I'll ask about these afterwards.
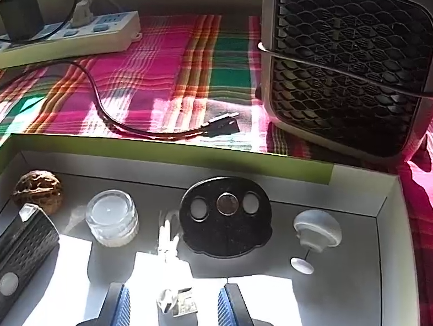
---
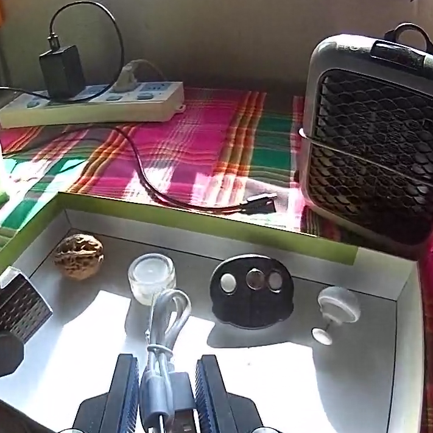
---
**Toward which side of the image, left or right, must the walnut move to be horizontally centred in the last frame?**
Right.

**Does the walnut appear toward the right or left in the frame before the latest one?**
Left.

